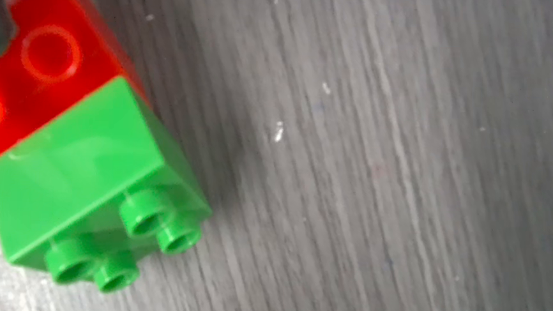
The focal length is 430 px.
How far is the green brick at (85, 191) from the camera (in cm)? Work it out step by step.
Actual span ≈ 3.1 cm
Edges: (43, 127), (138, 273)
Span in the image = √((138 − 43)² + (273 − 127)²) = 174 px
Depth = focal length × actual span / span in the image = 430 × 3.1 / 174 = 7.7 cm
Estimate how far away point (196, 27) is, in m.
0.104
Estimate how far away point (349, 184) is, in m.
0.107
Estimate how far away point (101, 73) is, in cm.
8.0
